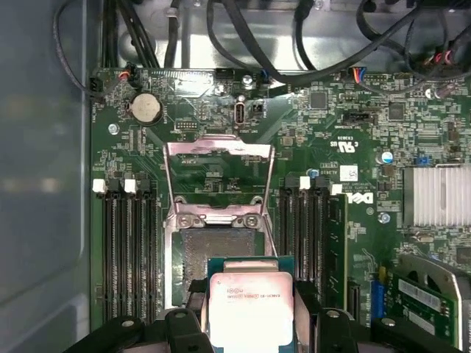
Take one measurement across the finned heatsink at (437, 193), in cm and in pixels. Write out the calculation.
Actual size ≈ 4.1 cm
Edge pixels: (437, 168), (437, 225)
Size in the image = 225 − 168 = 57 px
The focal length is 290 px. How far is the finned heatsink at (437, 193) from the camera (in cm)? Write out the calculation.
Distance from the camera = focal length × actual size ÷ size in the image = 290 × 4.1 ÷ 57 = 20.9 cm
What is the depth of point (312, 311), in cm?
11.4
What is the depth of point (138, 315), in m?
0.208
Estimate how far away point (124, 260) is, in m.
0.207
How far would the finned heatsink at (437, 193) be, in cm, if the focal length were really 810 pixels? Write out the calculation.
Distance from the camera = focal length × actual size ÷ size in the image = 810 × 4.1 ÷ 57 = 58.3 cm
